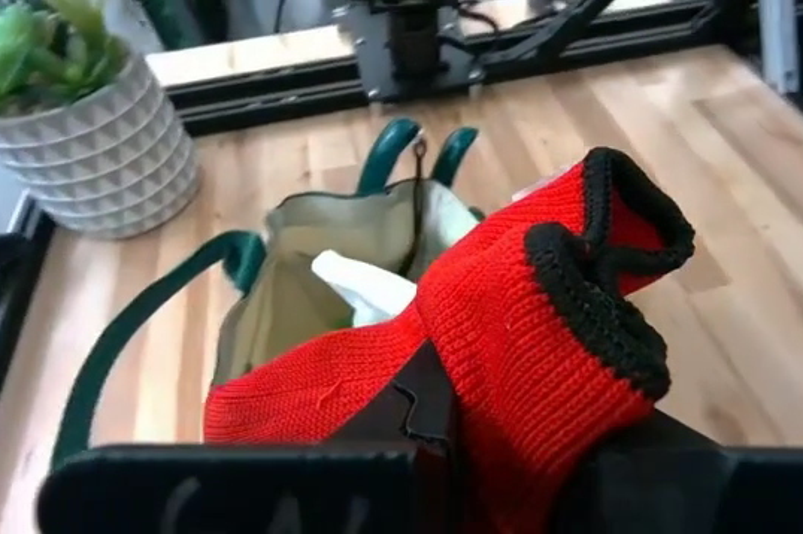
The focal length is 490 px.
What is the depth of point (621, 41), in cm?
55.5
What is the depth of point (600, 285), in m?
0.075
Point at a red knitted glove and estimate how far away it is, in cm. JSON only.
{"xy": [530, 340], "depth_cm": 7.0}
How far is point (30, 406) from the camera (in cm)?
33.3
